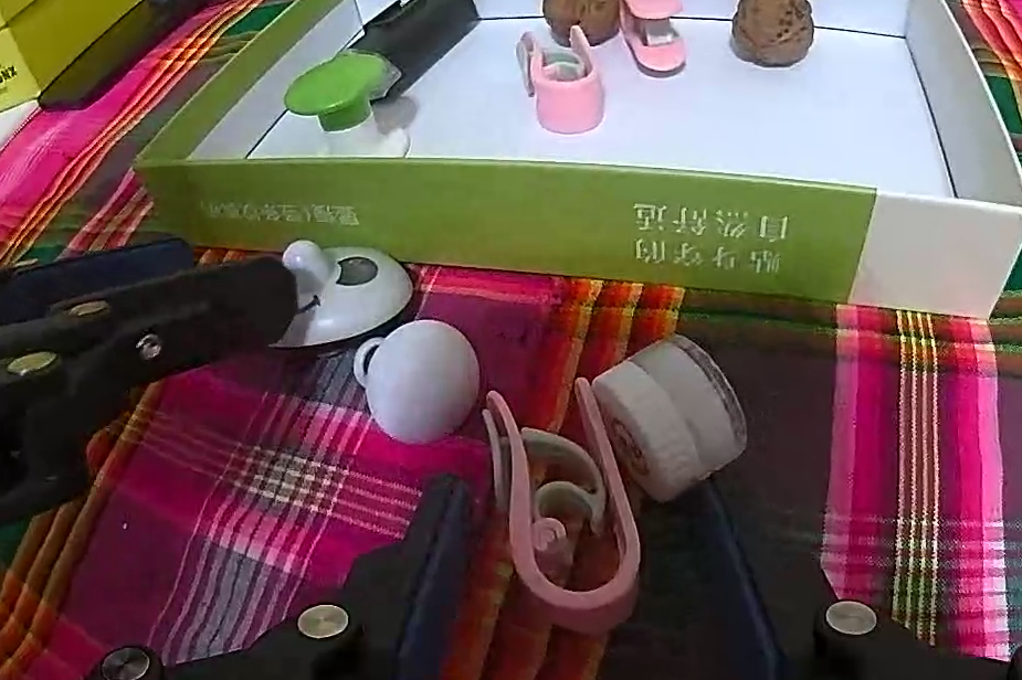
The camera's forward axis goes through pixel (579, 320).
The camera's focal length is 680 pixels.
**Suppose the camera sits at the origin with axes x right, y down, z forward. Where, in millimetres, is the pink clip?**
(-1, 37, 111)

**Give the 3D coordinates of the white knob relative to the camera origin, in millimetres, with the axis convention x right, y down, z forward.**
(-30, 12, 132)

**From the gripper camera's point of view, where exactly is the small white jar? Please answer with x, y, z in millimetres using the axes x right, y down, z forward.**
(17, 16, 112)

